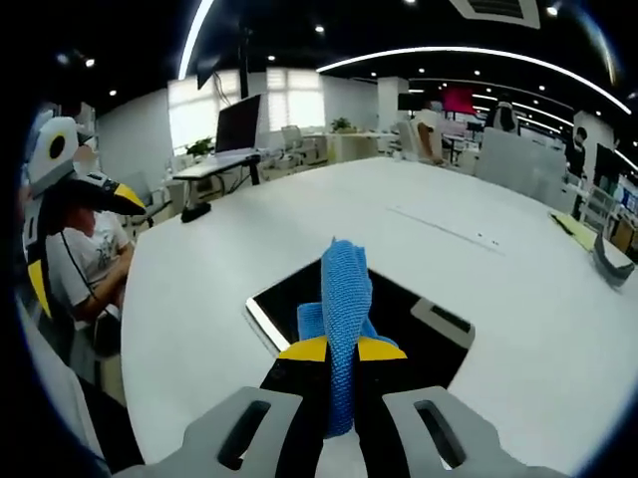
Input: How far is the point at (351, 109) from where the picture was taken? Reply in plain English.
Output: The z-distance from the camera to the point at (351, 109) is 5.185 m.
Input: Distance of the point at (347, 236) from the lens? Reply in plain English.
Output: The point at (347, 236) sits 0.366 m from the camera.
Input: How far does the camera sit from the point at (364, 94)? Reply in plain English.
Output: Judging by eye, the point at (364, 94) is 5.231 m from the camera.
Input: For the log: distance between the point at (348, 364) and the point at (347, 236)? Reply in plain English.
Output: Measured in 3D, the distance from the point at (348, 364) to the point at (347, 236) is 0.292 m.
